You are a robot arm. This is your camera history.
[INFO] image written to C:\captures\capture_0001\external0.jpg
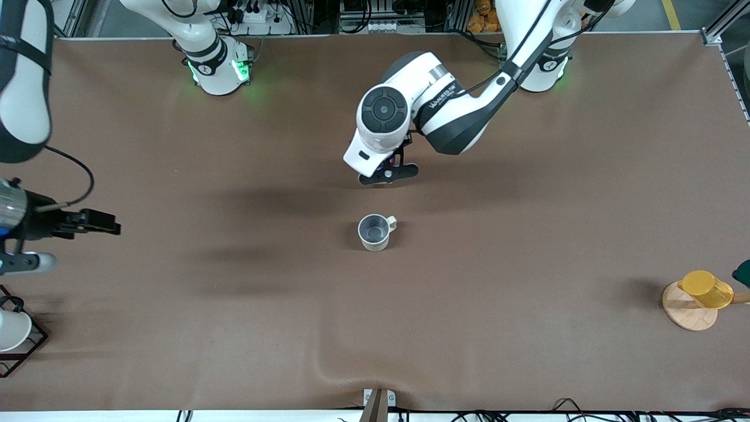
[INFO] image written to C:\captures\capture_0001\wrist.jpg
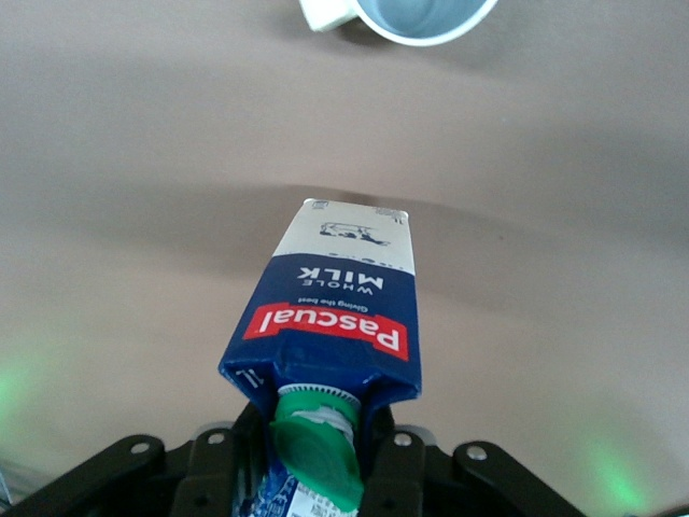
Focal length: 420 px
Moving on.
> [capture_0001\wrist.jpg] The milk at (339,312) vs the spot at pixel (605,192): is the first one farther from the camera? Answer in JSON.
{"estimate": false}
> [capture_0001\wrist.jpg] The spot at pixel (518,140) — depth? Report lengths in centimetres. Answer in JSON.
{"estimate_cm": 33}
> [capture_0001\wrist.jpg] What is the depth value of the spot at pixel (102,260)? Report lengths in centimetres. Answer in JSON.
{"estimate_cm": 39}
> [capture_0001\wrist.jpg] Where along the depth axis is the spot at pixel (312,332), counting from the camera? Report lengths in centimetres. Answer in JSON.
{"estimate_cm": 14}
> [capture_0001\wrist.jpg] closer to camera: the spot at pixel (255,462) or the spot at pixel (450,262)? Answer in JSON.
{"estimate": "spot at pixel (255,462)"}
